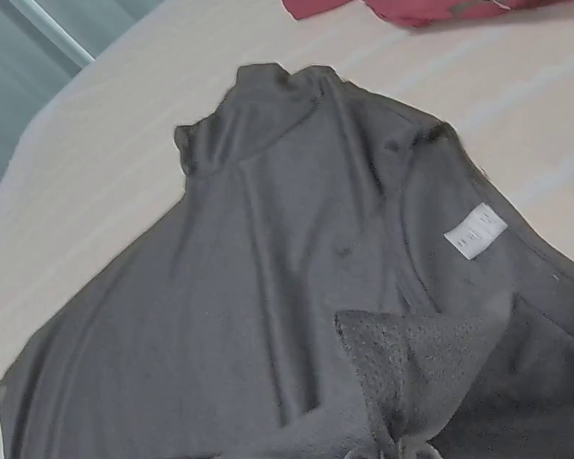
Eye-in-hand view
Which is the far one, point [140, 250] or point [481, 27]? point [140, 250]
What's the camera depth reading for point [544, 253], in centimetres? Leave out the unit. 17.1
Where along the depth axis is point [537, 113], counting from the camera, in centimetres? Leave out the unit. 21.7
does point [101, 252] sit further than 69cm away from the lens No.
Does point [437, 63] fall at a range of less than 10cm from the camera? No.
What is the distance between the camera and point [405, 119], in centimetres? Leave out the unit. 26.5
